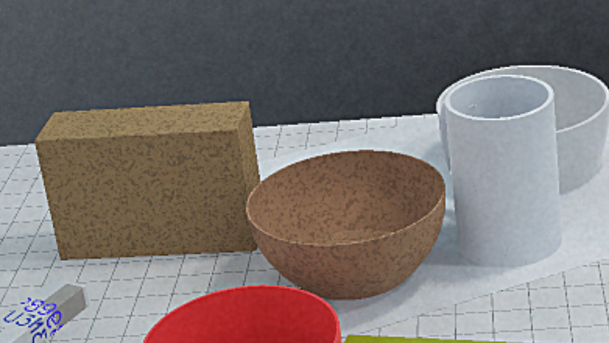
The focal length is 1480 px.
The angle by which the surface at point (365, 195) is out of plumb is 27°.
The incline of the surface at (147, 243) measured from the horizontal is 90°.
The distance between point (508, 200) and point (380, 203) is 4.5in.
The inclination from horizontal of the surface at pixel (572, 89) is 84°.
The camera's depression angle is 26°.
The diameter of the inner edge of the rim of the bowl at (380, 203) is 5.1in.
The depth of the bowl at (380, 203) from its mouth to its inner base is 2.0in.
